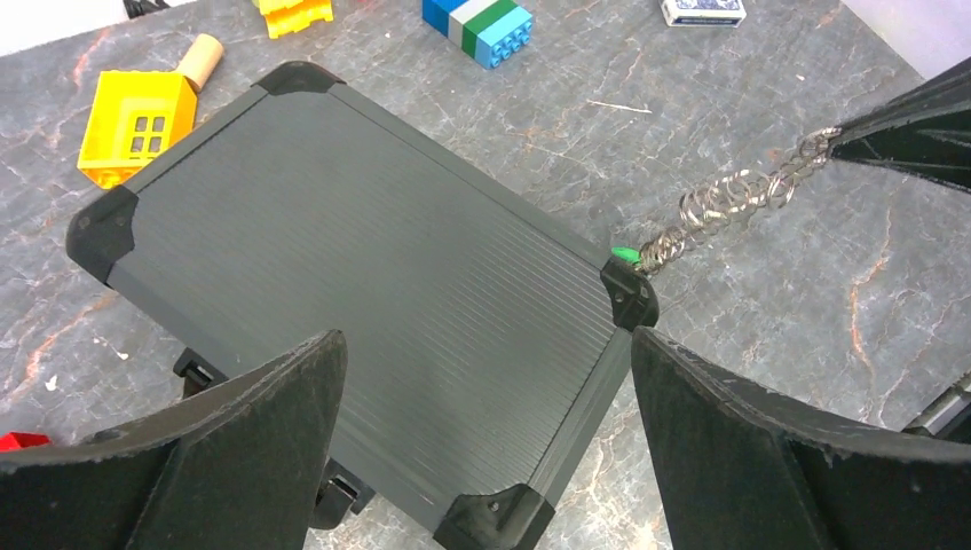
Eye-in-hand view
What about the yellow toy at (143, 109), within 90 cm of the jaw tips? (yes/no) Yes
